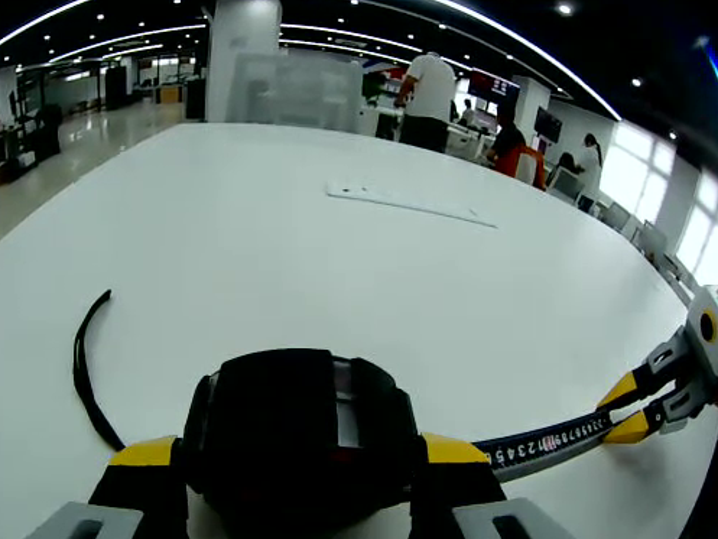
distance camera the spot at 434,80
Maybe 2.80 metres.
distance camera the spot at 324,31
Maybe 4.92 metres.
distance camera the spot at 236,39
Maybe 3.86 metres.
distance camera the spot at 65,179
Maybe 1.76 metres.
